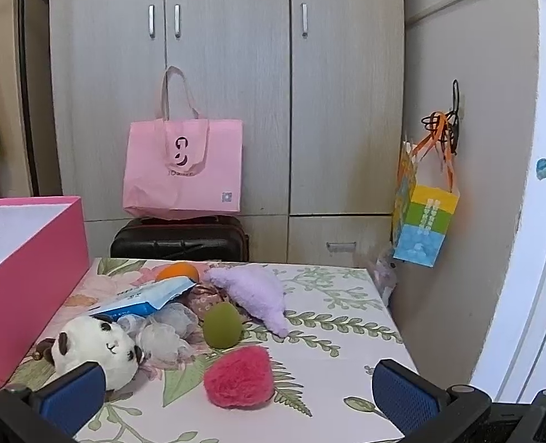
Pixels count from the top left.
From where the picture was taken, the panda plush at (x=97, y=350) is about 30.4 cm away.
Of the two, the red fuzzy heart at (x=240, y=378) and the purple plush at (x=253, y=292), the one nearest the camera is the red fuzzy heart.
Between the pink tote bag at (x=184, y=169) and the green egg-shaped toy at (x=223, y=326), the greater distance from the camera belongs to the pink tote bag.
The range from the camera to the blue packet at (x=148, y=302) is 37.3 cm.
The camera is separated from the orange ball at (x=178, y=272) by 45.8 cm.
